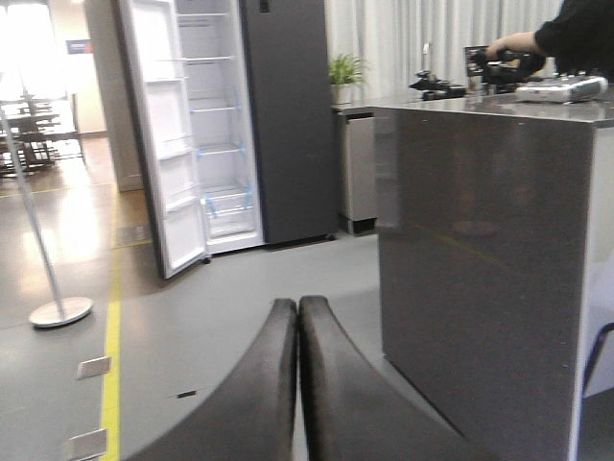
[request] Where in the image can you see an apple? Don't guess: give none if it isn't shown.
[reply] none
[request] Compute the depth of the fridge at (225, 126) in camera coordinates. Don't guess: give none if it isn't shown.
[reply] 324 centimetres
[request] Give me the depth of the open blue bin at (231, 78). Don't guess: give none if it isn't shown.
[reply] none
[request] Which is the far one, the spot at pixel (296, 166) or the spot at pixel (115, 433)?
[reply] The spot at pixel (296, 166)
